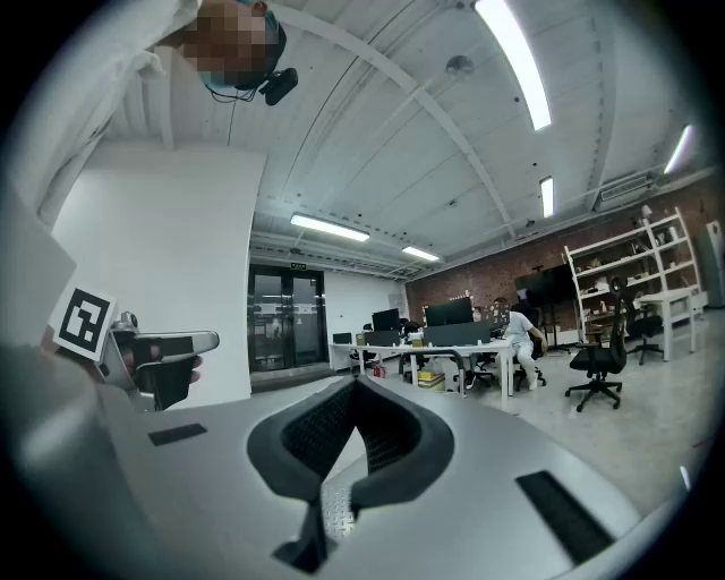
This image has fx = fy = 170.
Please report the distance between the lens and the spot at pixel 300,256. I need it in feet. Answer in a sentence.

The camera depth at the spot at pixel 300,256 is 11.9 feet.

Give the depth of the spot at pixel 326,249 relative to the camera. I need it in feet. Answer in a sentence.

Judging by eye, the spot at pixel 326,249 is 10.7 feet from the camera.

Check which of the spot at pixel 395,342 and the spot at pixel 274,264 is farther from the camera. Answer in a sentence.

Of the spot at pixel 395,342 and the spot at pixel 274,264, the more remote from the camera is the spot at pixel 274,264.

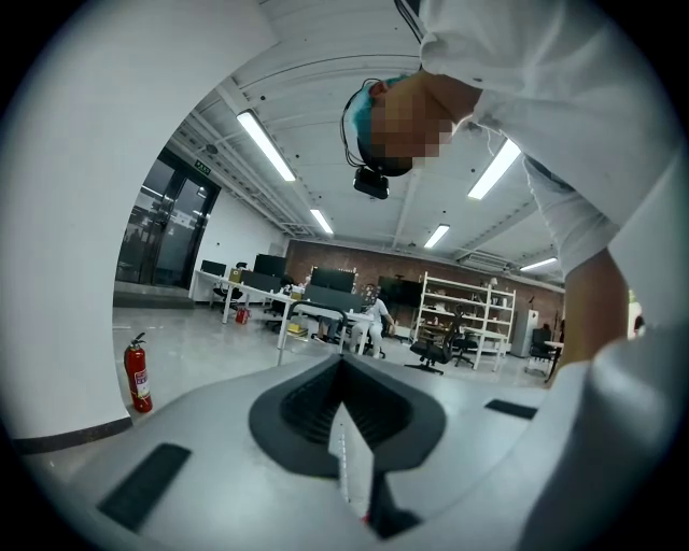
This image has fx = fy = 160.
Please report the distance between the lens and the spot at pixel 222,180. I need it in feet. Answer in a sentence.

The camera depth at the spot at pixel 222,180 is 8.0 feet.

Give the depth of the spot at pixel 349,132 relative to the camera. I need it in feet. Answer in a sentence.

Judging by eye, the spot at pixel 349,132 is 5.1 feet from the camera.

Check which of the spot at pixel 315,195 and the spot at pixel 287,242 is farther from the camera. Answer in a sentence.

Of the spot at pixel 315,195 and the spot at pixel 287,242, the more remote from the camera is the spot at pixel 287,242.

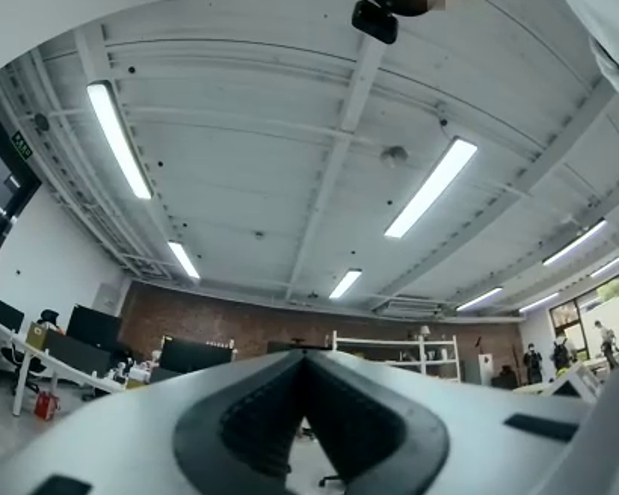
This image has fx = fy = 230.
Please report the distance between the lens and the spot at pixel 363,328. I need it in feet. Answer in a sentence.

The camera depth at the spot at pixel 363,328 is 15.7 feet.

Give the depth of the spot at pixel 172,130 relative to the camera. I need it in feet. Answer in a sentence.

Judging by eye, the spot at pixel 172,130 is 5.6 feet from the camera.

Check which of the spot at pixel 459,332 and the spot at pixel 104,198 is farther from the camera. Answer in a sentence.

Of the spot at pixel 459,332 and the spot at pixel 104,198, the more remote from the camera is the spot at pixel 459,332.

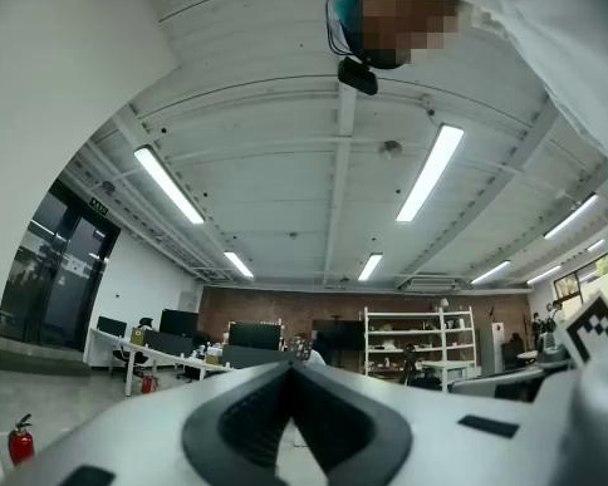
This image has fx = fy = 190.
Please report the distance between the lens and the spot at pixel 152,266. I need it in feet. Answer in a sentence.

The camera depth at the spot at pixel 152,266 is 11.2 feet.

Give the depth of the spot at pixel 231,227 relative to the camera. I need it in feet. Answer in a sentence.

Judging by eye, the spot at pixel 231,227 is 10.2 feet from the camera.

